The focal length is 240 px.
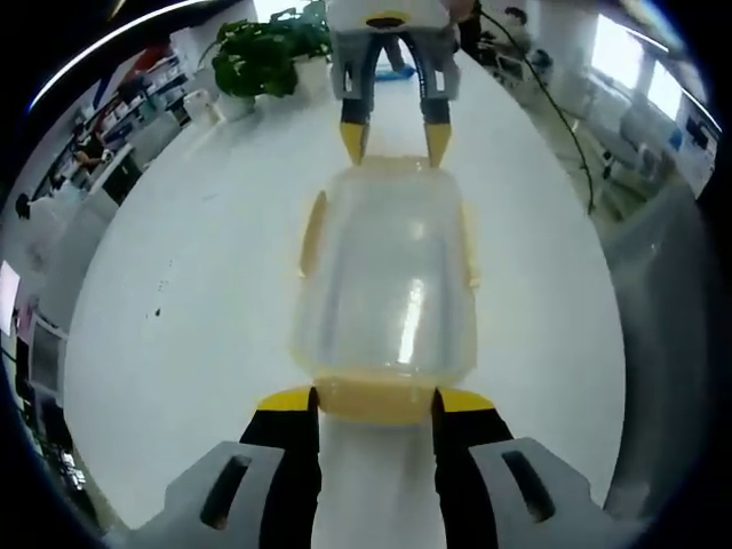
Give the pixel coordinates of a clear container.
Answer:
[389, 286]

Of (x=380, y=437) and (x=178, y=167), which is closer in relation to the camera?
(x=380, y=437)

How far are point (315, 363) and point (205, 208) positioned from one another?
31.7cm

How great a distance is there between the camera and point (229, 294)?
0.777 ft

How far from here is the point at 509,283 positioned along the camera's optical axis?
21.2 cm

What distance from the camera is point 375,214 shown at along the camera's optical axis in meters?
0.233

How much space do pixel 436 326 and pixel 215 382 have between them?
8.77 inches

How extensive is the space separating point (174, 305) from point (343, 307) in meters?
0.237

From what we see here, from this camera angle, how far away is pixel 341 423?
0.169m

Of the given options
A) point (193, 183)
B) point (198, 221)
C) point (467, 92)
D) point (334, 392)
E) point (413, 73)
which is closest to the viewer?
point (334, 392)

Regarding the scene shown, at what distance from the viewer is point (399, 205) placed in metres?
0.237

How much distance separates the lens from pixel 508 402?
162mm

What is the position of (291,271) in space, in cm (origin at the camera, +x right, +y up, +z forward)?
(-8.5, 0.4, 24.2)

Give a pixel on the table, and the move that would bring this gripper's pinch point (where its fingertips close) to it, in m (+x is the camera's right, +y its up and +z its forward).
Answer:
(172, 343), offset (-0.245, -0.034, 0.090)

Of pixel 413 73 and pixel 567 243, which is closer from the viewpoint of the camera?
pixel 567 243

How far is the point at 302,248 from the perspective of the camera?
244mm

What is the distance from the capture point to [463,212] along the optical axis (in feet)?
0.813

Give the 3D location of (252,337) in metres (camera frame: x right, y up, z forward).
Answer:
(-0.118, -0.061, 0.212)

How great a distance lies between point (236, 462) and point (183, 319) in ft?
0.874
